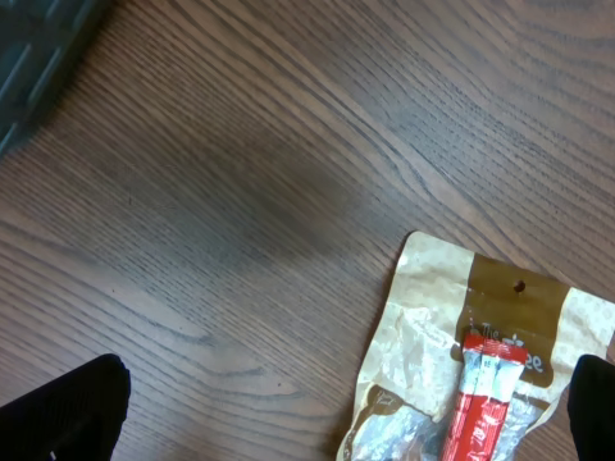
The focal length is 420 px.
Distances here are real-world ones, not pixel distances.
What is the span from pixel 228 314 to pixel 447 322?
13.1 cm

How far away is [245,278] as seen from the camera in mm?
250

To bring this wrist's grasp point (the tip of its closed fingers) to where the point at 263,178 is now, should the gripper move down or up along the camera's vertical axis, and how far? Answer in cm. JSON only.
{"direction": "up", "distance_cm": 6.3}

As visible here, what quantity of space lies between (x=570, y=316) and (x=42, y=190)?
320mm

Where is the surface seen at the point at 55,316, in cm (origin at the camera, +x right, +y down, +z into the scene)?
(-14.8, 5.1, 25.8)

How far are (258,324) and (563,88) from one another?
22.3 centimetres

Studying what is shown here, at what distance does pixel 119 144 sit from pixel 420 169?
164mm

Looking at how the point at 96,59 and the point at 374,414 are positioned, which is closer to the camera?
the point at 96,59

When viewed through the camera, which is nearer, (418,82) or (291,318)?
(418,82)

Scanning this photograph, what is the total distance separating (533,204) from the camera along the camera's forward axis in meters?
0.236

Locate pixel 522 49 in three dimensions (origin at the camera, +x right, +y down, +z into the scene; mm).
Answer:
(116, -98, 214)

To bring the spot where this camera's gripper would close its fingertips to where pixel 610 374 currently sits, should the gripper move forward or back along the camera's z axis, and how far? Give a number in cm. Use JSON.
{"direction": "back", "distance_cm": 2.0}

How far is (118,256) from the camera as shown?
0.811 ft

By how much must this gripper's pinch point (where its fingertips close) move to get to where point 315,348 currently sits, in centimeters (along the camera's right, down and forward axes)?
(-0.1, 4.0, 16.7)

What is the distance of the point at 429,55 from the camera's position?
21.6cm

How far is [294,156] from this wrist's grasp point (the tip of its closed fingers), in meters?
0.155

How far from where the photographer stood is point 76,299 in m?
0.255

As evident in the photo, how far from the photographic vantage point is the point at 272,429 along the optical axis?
278mm

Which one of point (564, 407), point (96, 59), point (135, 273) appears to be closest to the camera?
point (564, 407)

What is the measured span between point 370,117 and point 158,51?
0.114 m

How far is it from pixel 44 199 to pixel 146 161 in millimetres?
61

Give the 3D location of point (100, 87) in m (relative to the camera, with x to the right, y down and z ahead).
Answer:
(-0.106, -0.073, 0.222)

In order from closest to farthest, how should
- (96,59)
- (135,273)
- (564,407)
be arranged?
(564,407) → (96,59) → (135,273)

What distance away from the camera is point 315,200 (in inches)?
9.31

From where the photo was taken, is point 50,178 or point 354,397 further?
point 354,397

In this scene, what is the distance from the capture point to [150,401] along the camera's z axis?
27.3cm

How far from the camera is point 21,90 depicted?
0.623 ft
